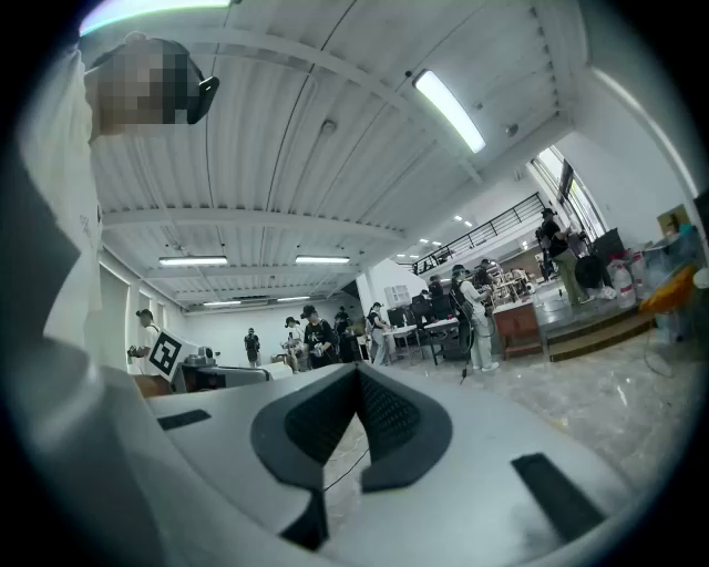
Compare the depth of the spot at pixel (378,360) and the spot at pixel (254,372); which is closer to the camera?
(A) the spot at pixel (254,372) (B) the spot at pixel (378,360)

A

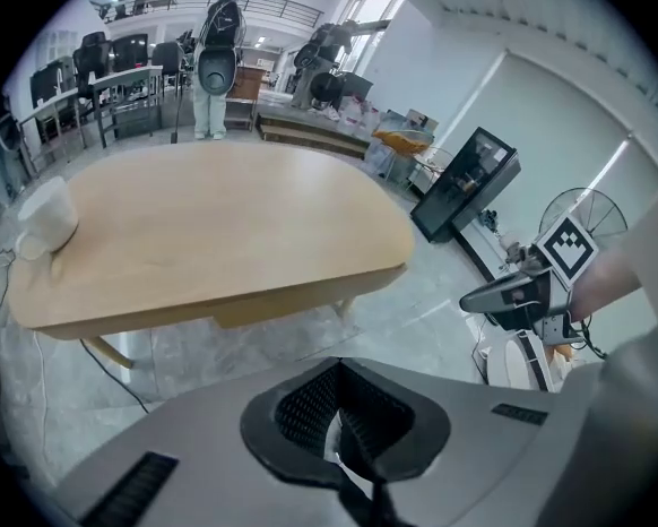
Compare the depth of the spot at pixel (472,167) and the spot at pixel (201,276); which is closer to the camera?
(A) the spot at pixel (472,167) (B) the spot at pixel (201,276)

B

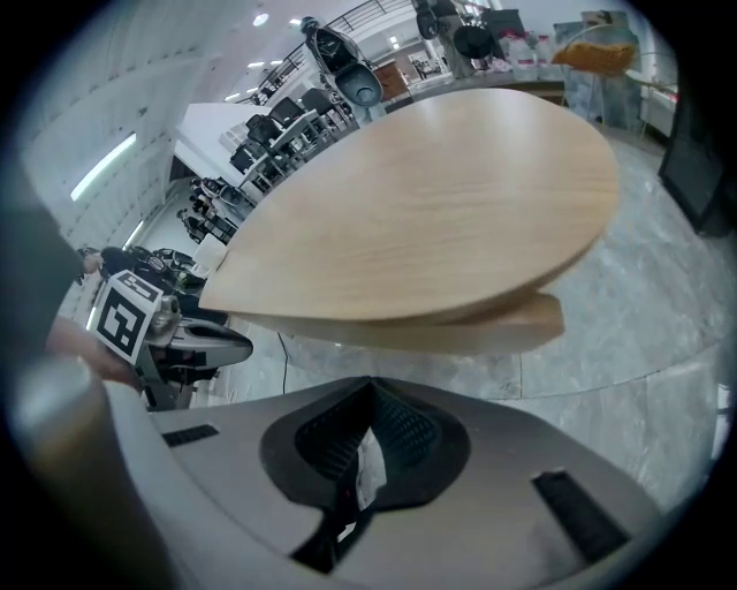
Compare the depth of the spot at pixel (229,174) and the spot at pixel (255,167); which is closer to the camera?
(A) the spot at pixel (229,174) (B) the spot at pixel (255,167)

B

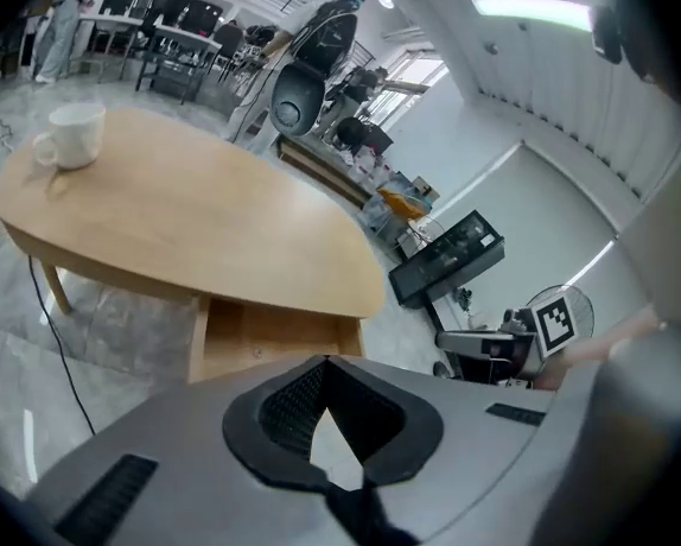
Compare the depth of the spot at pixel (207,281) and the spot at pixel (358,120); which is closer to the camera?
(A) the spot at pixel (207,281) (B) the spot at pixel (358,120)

A

